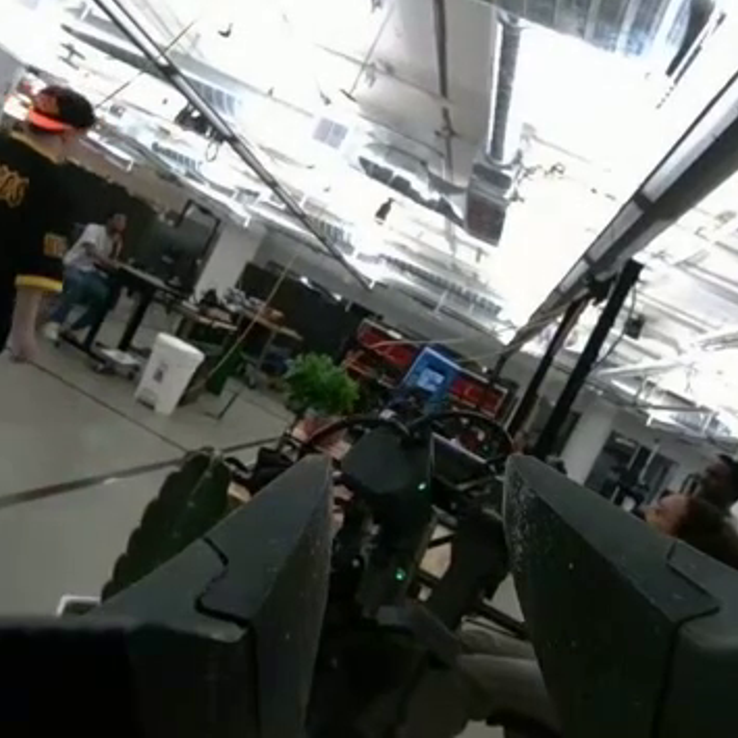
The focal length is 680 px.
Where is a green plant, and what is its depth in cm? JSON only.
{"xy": [323, 387], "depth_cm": 202.7}
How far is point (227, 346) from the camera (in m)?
5.873
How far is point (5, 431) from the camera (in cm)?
385.7
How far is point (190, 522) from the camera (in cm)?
63.0
